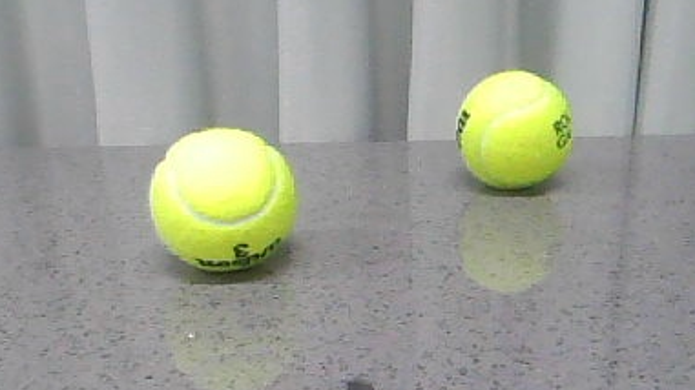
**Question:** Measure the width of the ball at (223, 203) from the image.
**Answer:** 6.8 centimeters

